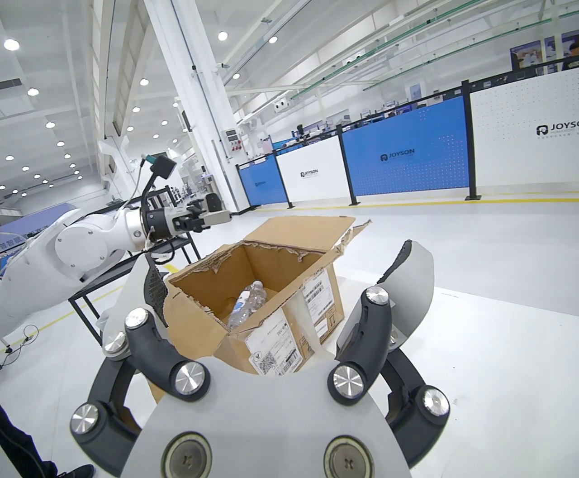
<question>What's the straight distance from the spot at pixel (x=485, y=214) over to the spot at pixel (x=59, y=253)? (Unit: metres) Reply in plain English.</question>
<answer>Close to 2.73m.</answer>
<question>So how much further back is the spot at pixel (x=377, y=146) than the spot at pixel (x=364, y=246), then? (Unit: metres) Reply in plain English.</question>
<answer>My estimate is 0.72m.</answer>
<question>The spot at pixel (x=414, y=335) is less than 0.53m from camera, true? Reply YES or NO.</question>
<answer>YES</answer>
